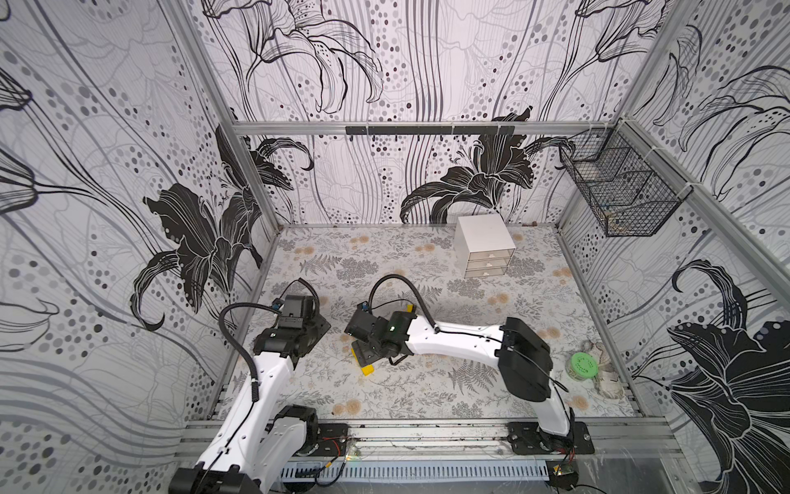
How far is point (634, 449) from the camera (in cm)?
73.4
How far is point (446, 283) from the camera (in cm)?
106.3
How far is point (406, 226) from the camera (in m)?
1.269
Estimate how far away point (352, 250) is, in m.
1.158
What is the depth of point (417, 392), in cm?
83.2
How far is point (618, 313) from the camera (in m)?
0.954
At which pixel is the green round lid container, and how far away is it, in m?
(580, 366), 0.821 m
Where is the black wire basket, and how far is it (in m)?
(628, 182), 0.904 m
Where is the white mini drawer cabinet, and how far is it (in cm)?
(484, 246), 97.8 cm
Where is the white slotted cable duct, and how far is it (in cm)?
(342, 473), 71.2 cm
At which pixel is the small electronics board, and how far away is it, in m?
(563, 475), 0.723 m
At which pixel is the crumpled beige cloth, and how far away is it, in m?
(608, 381), 0.808 m
